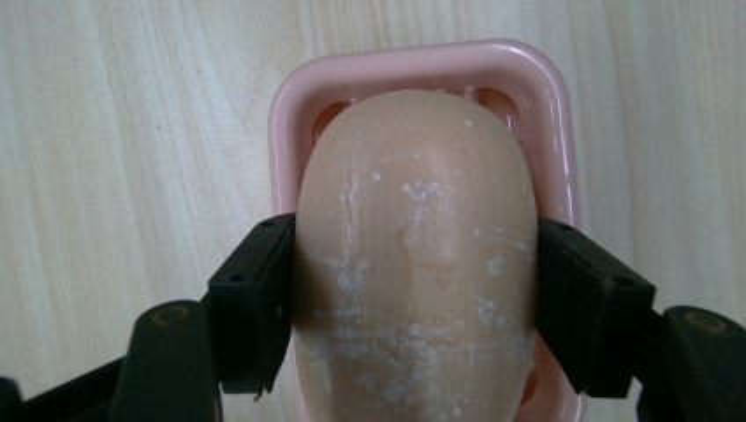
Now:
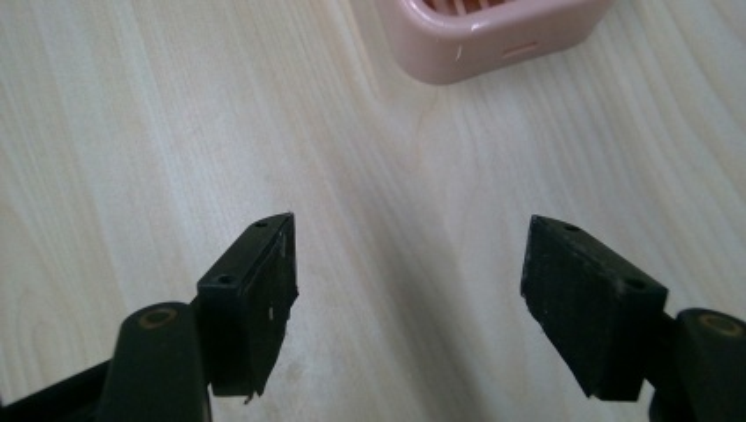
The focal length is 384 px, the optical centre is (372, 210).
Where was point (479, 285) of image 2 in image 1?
out of view
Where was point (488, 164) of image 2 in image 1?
out of view
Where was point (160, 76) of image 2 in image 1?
[64, 336]
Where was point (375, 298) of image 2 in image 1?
out of view
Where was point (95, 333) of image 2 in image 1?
out of view
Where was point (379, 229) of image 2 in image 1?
out of view
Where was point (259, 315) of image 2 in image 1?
on the gripper
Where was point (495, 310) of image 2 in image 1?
out of view
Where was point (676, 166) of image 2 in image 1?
out of view
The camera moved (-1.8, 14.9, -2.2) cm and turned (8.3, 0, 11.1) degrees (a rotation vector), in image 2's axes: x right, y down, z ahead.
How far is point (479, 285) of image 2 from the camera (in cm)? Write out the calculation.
Match in image 1: out of view, so can't triangulate
Estimated depth ≈ 14.6 cm
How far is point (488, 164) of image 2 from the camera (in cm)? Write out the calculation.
Match in image 1: out of view, so can't triangulate
Estimated depth ≈ 15.0 cm
